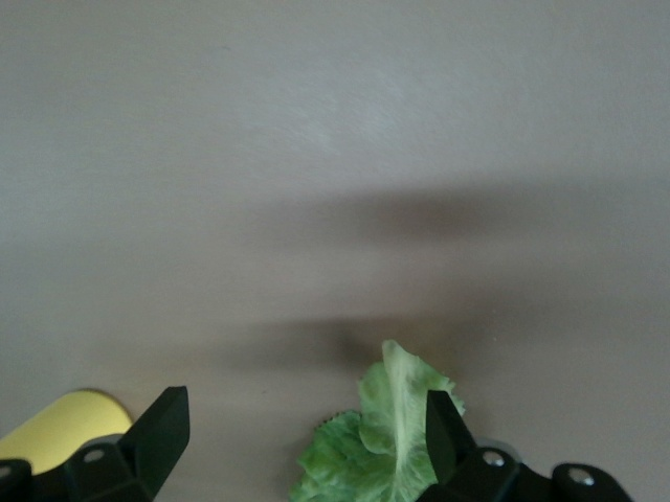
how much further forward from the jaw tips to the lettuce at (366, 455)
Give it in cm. 8.1
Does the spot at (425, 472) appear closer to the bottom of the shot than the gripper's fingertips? yes
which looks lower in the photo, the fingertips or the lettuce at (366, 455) the lettuce at (366, 455)
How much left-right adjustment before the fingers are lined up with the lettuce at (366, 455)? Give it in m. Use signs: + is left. -0.030
